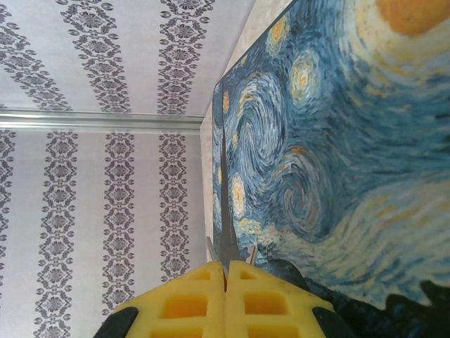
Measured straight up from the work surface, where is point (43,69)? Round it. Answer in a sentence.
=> Its height is 21 cm.
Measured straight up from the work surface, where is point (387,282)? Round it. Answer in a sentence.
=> It's 0 cm up.
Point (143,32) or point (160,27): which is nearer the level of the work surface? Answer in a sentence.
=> Point (160,27) is lower.
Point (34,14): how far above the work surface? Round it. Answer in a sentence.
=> It's 18 cm up.
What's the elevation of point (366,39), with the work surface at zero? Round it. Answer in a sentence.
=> It's 0 cm up.
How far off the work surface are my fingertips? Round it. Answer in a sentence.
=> The tips are 2 cm up.
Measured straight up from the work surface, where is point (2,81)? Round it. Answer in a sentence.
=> It's 29 cm up.
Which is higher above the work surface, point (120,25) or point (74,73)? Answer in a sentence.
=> Point (74,73) is higher.
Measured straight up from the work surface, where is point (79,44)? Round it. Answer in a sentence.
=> Its height is 14 cm.
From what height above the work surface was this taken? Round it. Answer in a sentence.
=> It's 5 cm up.
